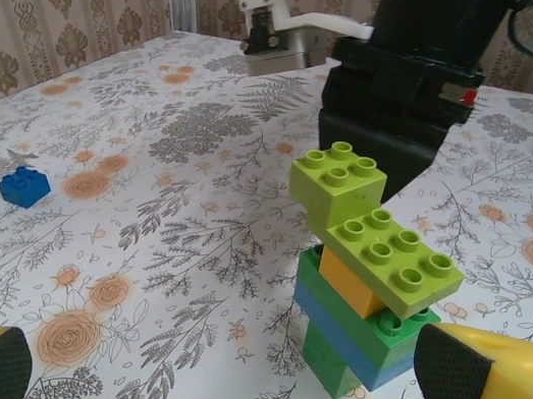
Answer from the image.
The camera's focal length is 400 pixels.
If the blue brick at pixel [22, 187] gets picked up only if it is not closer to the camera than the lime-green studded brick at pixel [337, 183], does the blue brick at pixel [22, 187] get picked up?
Yes.

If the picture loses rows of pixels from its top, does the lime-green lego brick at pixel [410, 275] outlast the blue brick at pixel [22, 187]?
Yes.

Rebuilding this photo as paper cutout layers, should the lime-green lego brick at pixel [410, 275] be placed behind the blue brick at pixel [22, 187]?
No.

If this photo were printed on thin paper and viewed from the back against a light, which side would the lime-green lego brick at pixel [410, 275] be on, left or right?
Left.

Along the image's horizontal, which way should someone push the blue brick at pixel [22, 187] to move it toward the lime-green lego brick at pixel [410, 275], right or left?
Right.

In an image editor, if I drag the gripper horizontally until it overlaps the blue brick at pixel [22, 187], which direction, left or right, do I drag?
Left.

